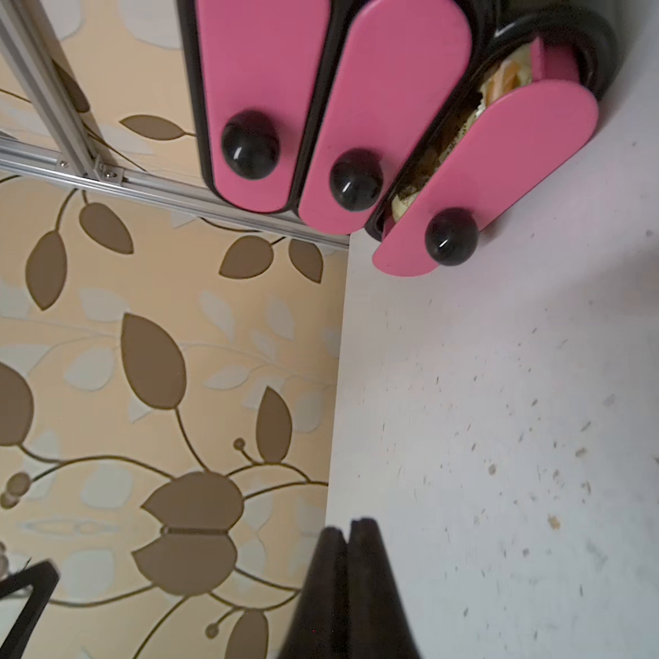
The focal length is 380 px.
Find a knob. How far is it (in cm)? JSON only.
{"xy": [249, 145], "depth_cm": 17.3}
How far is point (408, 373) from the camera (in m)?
0.33
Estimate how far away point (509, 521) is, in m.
0.19
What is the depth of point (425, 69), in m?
0.15
